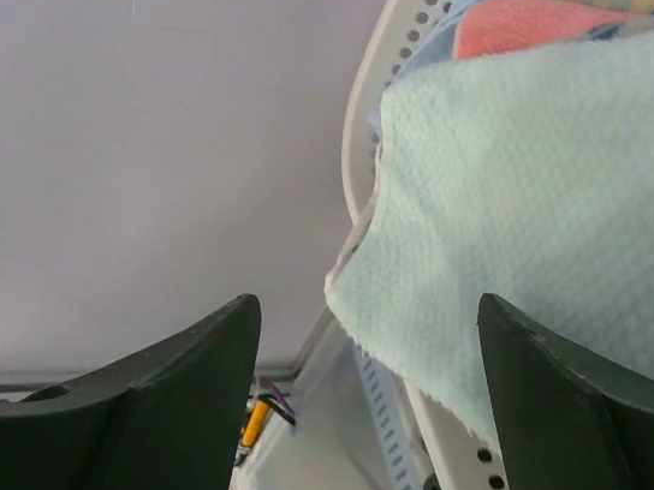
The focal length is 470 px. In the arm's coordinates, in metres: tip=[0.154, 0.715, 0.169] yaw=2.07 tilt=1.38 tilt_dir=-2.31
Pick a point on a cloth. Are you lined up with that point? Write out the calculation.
Cloth: at (580, 181)
Spot straight below the gripper: (470, 314)
Gap right in the image: about 0.052 m
Gap up in the image: about 0.031 m
Image right, in the arm's axes = (cos(yaw), sin(yaw)) = (cos(2.07), sin(2.07)) = (-0.479, 0.878)
Image up, in the arm's axes = (-sin(yaw), cos(yaw)) = (-0.878, -0.479)
Move = gap right * image right + gap up * image up = 0.052 * (-0.479, 0.878) + 0.031 * (-0.878, -0.479) = (-0.052, 0.031) m
Goal = tip + move = (0.154, 0.715) + (-0.052, 0.031) = (0.102, 0.746) m
Length of the move = sqrt((-0.052)^2 + 0.031^2) = 0.061 m
Lined up (within 0.02 m)? 0.061 >= 0.02, so no
